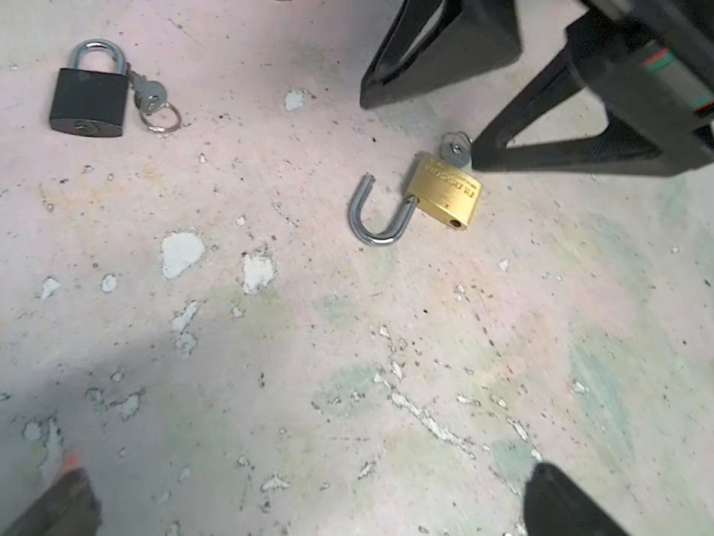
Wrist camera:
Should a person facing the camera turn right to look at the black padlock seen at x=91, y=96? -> yes
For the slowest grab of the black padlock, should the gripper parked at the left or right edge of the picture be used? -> right
